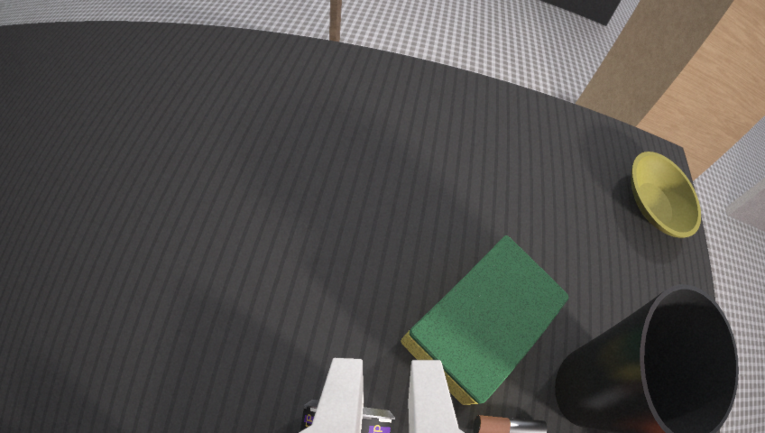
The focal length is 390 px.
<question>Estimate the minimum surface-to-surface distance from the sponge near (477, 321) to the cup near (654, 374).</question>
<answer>0.03 meters.</answer>
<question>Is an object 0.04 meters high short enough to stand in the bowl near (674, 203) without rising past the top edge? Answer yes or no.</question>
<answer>No.</answer>
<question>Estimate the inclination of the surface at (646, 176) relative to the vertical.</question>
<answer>51 deg.</answer>
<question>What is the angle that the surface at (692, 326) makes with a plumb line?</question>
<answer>7 deg.</answer>
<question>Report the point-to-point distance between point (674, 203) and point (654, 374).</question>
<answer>0.21 meters.</answer>
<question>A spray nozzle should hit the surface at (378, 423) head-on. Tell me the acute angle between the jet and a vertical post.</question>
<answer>35 deg.</answer>
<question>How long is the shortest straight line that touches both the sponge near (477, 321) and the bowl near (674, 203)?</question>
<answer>0.14 meters.</answer>
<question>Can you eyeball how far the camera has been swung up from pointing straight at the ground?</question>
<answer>29 deg.</answer>
